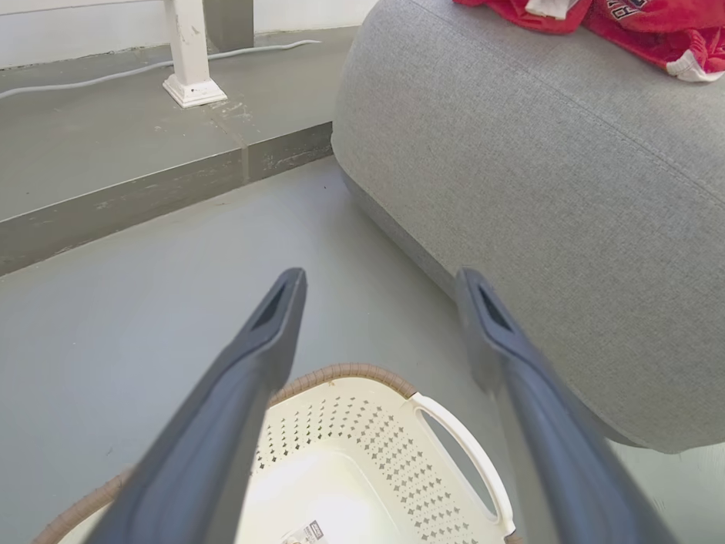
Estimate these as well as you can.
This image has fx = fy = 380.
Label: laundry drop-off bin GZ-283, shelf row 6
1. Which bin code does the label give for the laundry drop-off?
Bin GZ-283
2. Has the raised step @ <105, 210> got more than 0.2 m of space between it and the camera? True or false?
true
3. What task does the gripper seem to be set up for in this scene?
It seems to be putting the red clothing into the laundry basket.
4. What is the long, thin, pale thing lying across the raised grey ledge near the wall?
It is a cable.
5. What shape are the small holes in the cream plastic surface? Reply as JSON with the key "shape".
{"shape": "diamond"}
